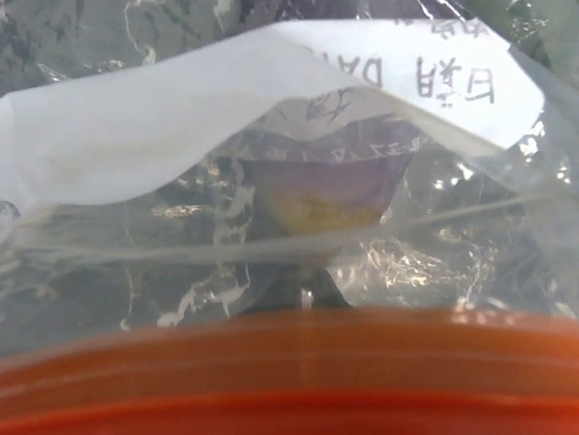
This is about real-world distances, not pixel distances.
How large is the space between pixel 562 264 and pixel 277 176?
0.433ft

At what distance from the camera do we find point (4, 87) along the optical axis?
178 mm

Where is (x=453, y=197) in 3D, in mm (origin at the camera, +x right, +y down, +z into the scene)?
(63, -8, 157)

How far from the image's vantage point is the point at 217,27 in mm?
184

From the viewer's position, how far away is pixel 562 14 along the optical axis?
20.4cm

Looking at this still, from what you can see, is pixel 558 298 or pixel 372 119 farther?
pixel 558 298

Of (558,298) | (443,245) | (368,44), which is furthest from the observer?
(558,298)

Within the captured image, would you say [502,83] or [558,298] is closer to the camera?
[502,83]

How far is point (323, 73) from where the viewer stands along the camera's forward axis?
0.463ft

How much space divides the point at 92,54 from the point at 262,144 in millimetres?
89

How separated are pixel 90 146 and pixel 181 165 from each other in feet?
0.109

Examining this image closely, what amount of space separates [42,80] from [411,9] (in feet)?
0.534

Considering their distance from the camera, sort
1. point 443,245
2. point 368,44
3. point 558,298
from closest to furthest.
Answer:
1. point 368,44
2. point 443,245
3. point 558,298

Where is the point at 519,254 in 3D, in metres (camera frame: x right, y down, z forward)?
(0.096, 0.016, 0.169)

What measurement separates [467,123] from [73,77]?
15.9 centimetres

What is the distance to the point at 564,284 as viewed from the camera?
18.1 cm

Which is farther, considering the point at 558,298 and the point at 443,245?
the point at 558,298

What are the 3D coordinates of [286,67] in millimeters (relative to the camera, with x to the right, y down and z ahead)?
(-1, -51, 144)

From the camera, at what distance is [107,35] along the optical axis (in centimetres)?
17.9

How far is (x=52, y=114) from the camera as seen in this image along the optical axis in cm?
15.8

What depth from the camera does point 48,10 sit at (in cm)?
17.7

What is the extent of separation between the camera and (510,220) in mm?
164

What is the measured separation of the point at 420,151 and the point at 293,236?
56 millimetres
